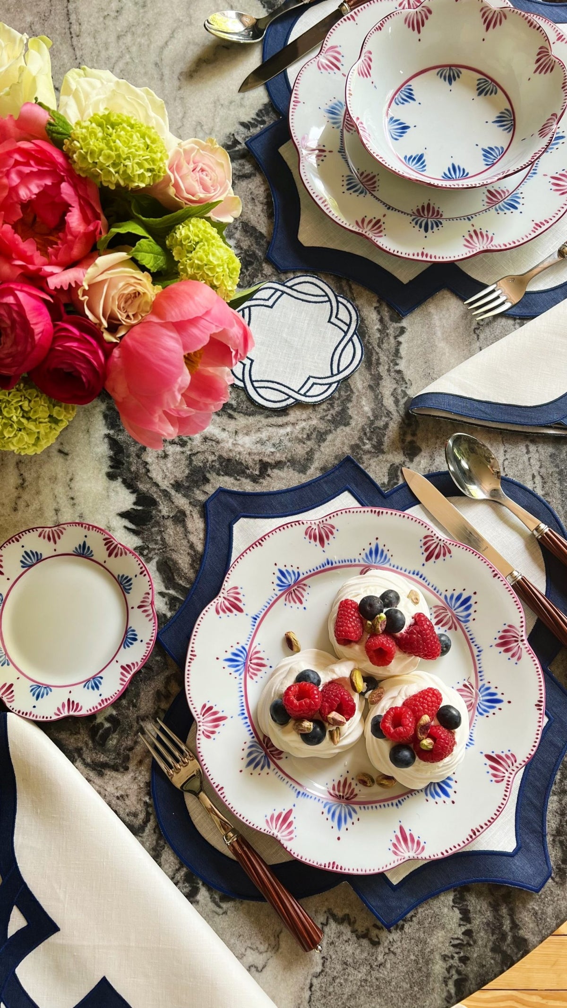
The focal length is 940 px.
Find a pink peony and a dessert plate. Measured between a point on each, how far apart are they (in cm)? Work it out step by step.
Pink peony: pixel (176, 363), depth ~ 53.7 cm
Dessert plate: pixel (331, 783), depth ~ 71.0 cm
Difference in the image plane ~ 30.8 cm
Depth difference = 71.0 - 53.7 = 17.3 cm
Total distance = sqrt(difference in the image plane**2 + depth difference**2) = sqrt(30.8**2 + 17.3**2) = 35.3 cm
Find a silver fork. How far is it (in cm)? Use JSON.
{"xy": [232, 839], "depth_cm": 70.5}
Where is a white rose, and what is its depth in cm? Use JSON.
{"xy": [112, 98], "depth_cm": 55.4}
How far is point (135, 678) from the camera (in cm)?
74.5
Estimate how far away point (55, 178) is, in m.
0.542
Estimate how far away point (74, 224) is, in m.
0.542
